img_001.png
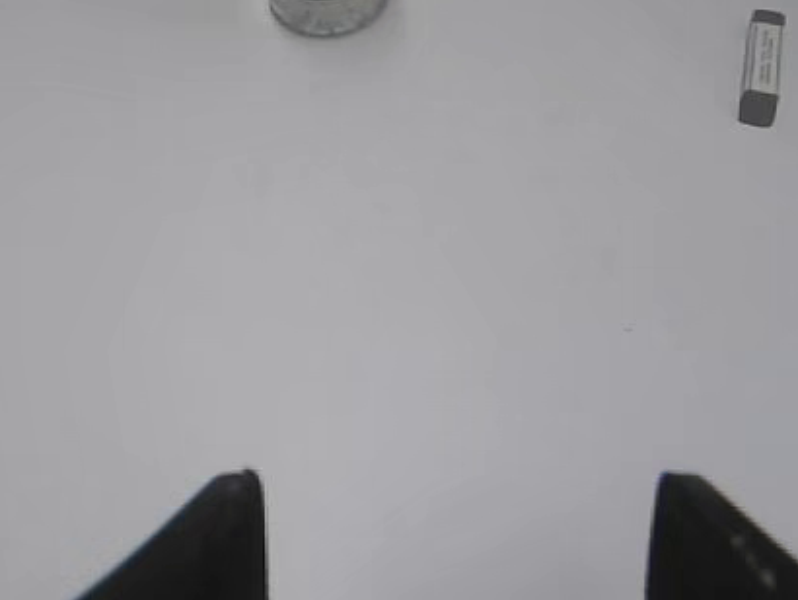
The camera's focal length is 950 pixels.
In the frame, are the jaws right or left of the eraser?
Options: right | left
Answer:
left
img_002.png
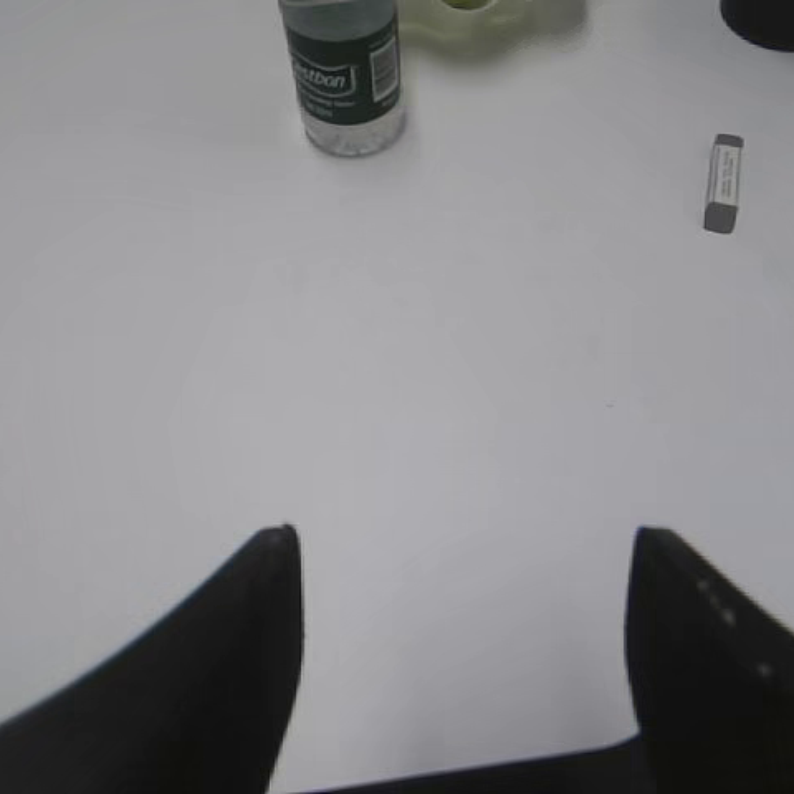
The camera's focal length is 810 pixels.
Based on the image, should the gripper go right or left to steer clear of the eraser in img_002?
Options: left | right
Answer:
left
